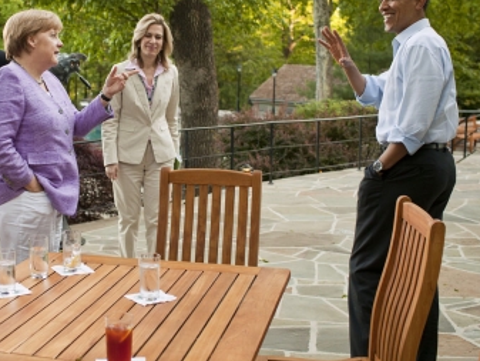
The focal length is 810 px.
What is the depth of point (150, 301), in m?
2.94
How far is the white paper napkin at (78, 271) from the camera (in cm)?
328.1
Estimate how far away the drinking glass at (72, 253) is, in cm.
326.2
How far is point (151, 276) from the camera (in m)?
2.92
